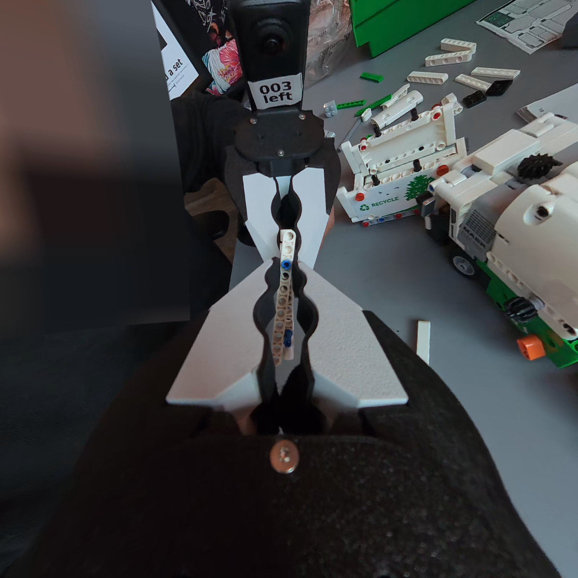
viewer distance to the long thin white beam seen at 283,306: 5.6 in
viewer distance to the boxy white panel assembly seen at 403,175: 8.0 in
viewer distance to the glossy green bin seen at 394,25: 14.0 in
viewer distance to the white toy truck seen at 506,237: 4.8 in
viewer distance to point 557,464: 5.2 in
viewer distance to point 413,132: 9.1 in
